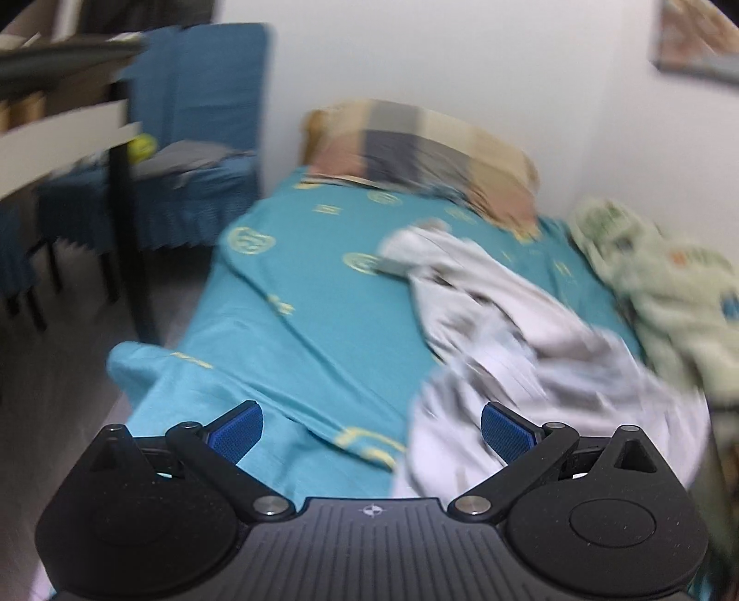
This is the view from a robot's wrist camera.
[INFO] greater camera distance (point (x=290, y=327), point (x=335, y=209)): point (x=335, y=209)
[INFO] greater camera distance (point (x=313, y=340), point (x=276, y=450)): point (x=313, y=340)
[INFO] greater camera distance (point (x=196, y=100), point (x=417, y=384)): point (x=196, y=100)
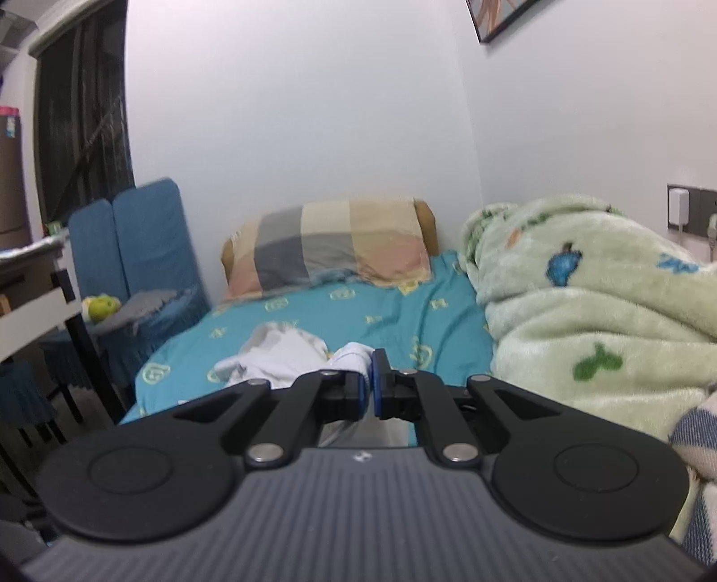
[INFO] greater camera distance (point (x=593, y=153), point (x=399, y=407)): point (x=593, y=153)
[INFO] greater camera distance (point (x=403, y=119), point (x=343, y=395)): point (x=403, y=119)
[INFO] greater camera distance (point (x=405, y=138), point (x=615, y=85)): point (x=405, y=138)
